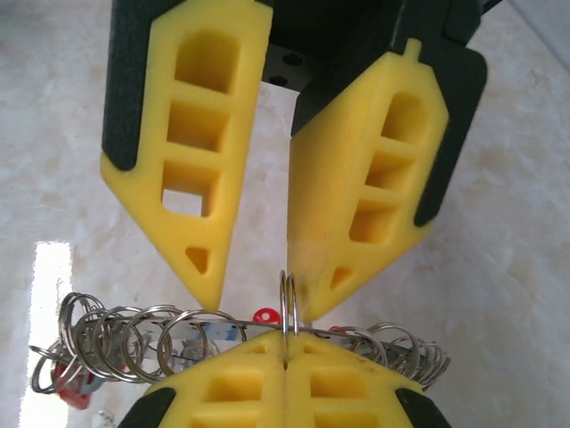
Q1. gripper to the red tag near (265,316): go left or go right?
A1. It's left for the red tag near (265,316).

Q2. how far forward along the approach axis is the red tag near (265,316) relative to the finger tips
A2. 13.3 centimetres more.

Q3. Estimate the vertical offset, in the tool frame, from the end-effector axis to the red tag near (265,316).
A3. The gripper should go 10.6 centimetres down.

